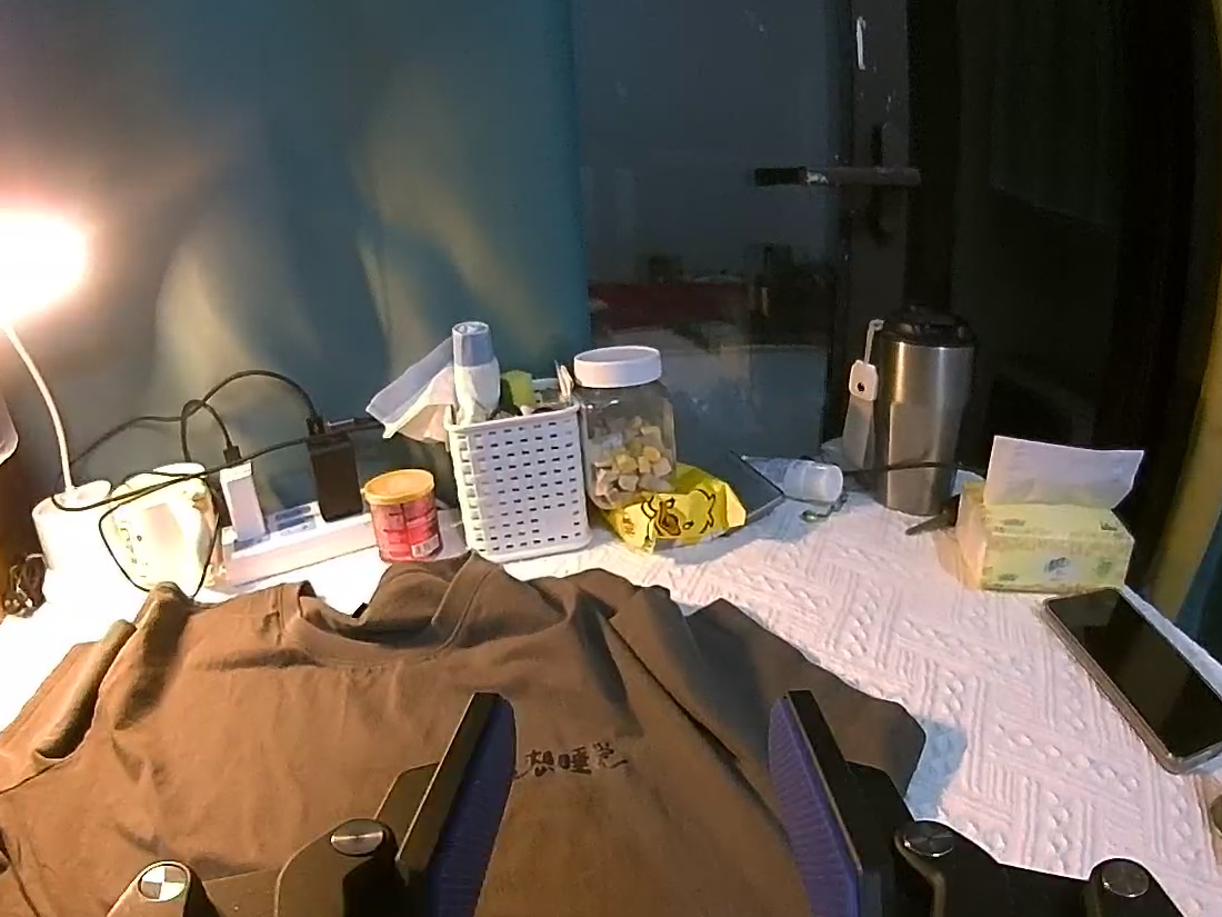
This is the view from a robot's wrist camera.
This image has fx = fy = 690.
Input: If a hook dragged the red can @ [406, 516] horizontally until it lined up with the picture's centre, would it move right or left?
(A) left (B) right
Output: (B)
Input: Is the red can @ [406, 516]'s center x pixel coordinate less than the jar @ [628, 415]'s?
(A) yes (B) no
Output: (A)
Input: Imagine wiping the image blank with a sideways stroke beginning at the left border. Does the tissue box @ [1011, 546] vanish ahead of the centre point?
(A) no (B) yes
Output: (A)
